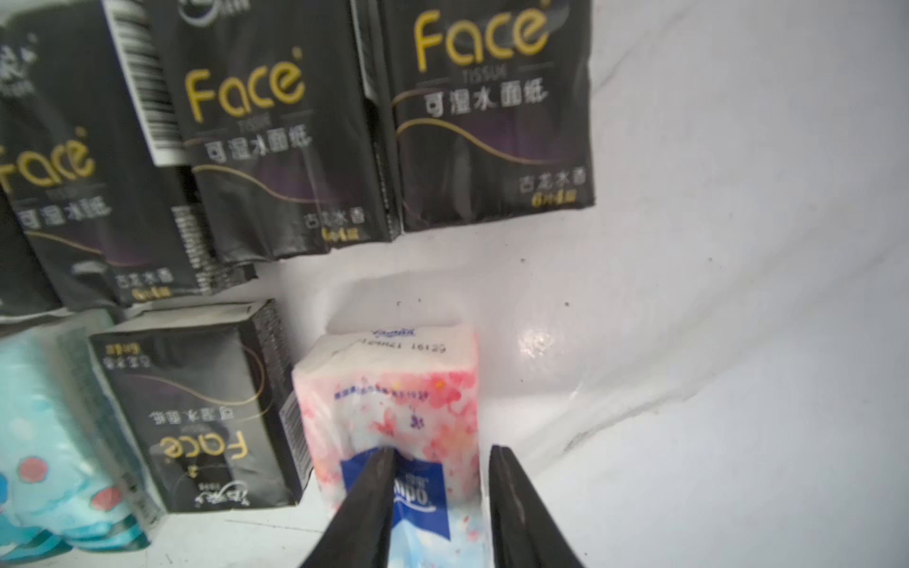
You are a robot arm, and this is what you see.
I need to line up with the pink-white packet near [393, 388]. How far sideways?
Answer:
left by 1.4 cm
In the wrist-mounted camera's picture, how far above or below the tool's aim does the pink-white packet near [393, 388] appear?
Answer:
up by 2.8 cm
